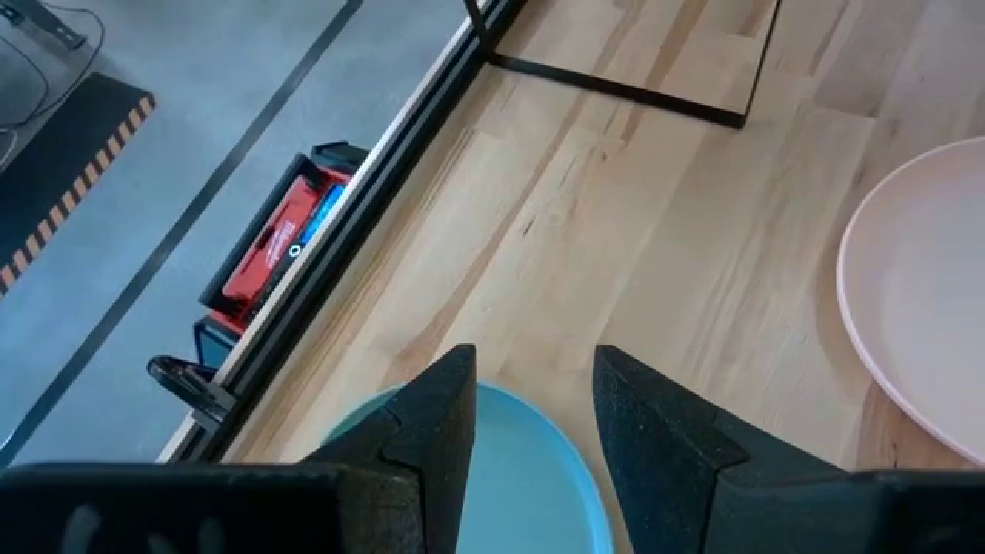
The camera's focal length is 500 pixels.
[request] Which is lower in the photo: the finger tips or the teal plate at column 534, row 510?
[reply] the teal plate at column 534, row 510
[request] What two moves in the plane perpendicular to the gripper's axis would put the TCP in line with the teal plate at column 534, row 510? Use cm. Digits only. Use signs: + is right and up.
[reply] (1, -15)
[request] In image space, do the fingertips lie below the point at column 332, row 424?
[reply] no
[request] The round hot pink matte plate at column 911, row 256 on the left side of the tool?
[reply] no
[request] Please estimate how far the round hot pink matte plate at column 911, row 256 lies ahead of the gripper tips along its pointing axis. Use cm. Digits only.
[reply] 17
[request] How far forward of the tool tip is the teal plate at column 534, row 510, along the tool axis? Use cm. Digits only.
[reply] 11
